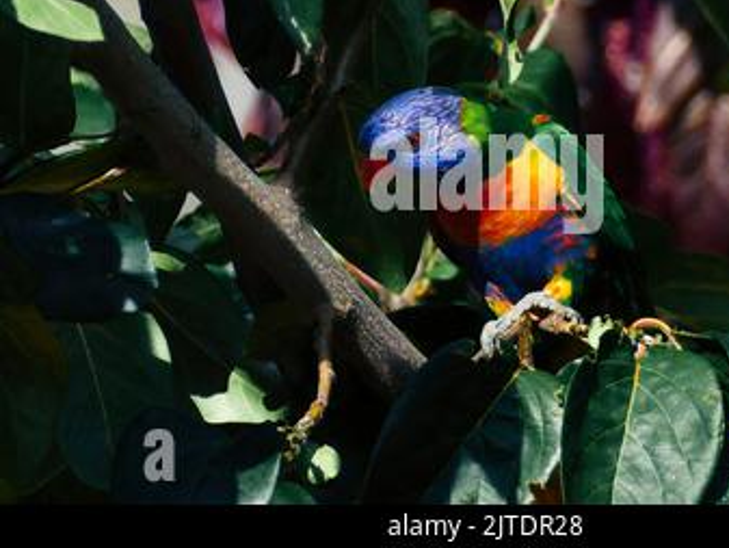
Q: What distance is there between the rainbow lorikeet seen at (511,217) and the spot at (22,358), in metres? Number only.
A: 0.34
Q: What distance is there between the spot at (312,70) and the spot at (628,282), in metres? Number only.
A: 0.25
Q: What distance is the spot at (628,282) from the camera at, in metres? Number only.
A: 1.30
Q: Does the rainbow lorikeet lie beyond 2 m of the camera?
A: no
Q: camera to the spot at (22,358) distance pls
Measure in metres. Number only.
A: 1.06
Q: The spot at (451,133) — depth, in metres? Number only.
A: 1.24
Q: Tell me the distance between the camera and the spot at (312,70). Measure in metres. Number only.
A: 1.12
